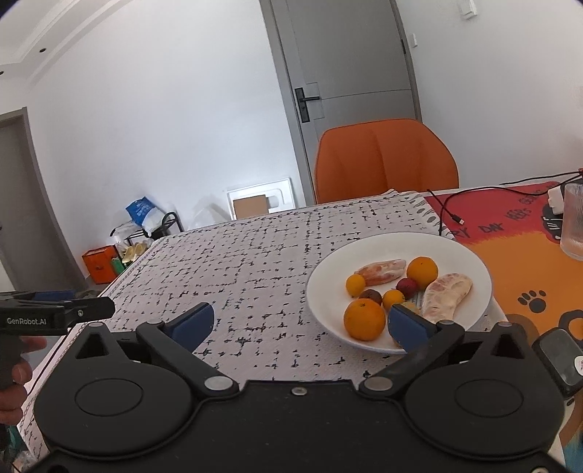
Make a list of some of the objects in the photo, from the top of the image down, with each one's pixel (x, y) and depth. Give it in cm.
1. orange chair: [372, 158]; 83.4 cm
2. brown cardboard box: [256, 205]; 185.9 cm
3. blue white bag: [142, 211]; 180.0 cm
4. orange box: [97, 261]; 204.7 cm
5. orange fruit: [423, 270]; 28.1 cm
6. peeled pomelo segment: [378, 273]; 31.7 cm
7. orange fruit: [355, 283]; 31.0 cm
8. orange fruit: [392, 297]; 26.7 cm
9. peeled pomelo segment: [442, 297]; 25.0 cm
10. white plate: [328, 298]; 29.8 cm
11. orange fruit: [364, 320]; 23.7 cm
12. black electronic device: [139, 400]; 4.4 cm

